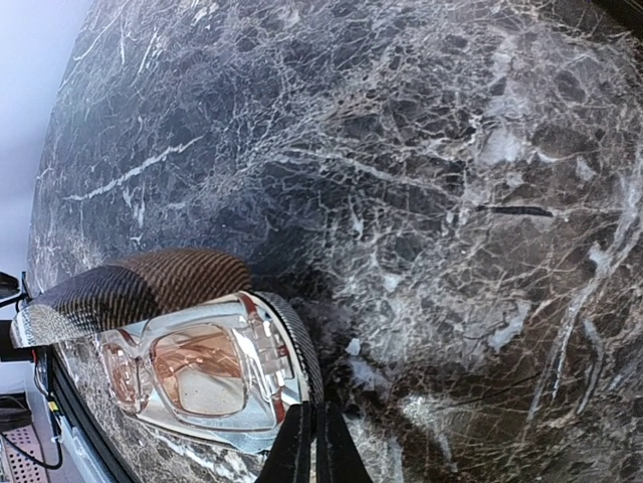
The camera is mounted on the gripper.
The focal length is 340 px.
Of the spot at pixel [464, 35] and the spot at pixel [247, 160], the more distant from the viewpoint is the spot at pixel [247, 160].
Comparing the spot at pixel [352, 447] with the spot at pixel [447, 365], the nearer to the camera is the spot at pixel [352, 447].
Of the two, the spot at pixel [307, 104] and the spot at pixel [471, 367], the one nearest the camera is the spot at pixel [471, 367].
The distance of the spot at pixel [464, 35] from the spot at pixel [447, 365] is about 10 cm.
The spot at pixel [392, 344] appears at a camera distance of 10 cm.
